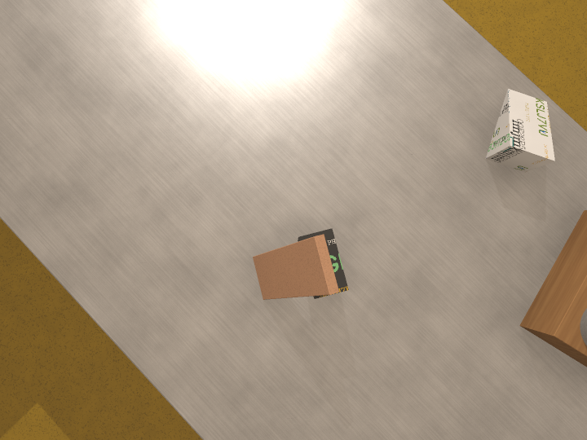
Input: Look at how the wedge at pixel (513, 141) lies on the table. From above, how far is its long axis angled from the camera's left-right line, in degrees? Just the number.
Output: 70
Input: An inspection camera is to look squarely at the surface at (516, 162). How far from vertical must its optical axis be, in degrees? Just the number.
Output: 90
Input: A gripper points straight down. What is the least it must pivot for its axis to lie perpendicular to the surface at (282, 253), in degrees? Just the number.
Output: 61
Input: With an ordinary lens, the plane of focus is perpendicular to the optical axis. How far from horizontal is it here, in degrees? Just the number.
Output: 6
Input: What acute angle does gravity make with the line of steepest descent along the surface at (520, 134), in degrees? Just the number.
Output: 60
